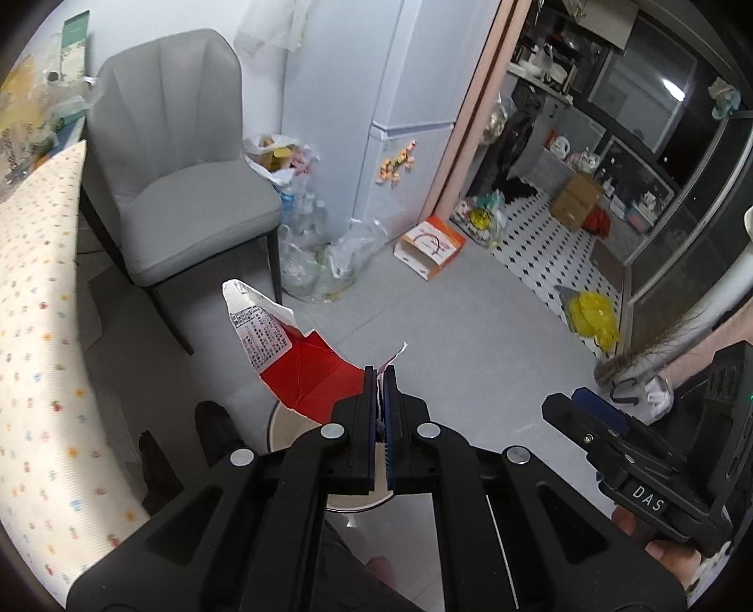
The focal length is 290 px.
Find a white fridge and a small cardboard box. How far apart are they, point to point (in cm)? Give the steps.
White fridge: at (377, 77), depth ≈ 62.7 cm
Small cardboard box: at (427, 247), depth ≈ 118.9 cm
Offset in the image plane ≈ 44.7 cm
Depth offset = 118.9 - 62.7 = 56.2 cm
Total distance = sqrt(offset in the image plane^2 + depth offset^2) = sqrt(44.7^2 + 56.2^2) = 71.8 cm
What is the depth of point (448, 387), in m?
0.960
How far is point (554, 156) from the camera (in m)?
2.006
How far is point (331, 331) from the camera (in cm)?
99.2
